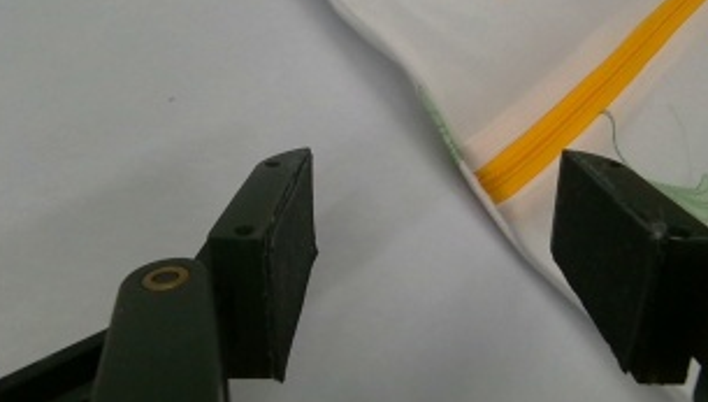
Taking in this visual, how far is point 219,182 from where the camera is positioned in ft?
0.453

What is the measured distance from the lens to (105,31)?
0.464ft

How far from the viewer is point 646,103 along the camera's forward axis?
0.584 ft

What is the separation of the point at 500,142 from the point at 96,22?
0.123m

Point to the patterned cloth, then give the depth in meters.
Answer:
(611, 8), 0.185 meters

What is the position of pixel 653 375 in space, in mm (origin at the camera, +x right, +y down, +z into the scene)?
(47, 27, 76)

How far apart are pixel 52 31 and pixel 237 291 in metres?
0.107

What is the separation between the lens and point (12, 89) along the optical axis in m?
0.132

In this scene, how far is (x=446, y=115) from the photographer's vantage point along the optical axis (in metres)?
0.158

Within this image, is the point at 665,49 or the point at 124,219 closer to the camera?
the point at 124,219

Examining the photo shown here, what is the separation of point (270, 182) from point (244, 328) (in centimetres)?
2.7

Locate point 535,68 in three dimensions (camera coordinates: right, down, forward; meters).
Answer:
(0.063, -0.046, 0.170)

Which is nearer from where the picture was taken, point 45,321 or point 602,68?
point 45,321

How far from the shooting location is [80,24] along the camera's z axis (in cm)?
14.0

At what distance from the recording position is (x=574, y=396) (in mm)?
145

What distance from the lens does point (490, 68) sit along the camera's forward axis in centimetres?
16.6

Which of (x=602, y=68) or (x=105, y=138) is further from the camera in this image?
(x=602, y=68)

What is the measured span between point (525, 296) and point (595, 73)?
3.45 inches
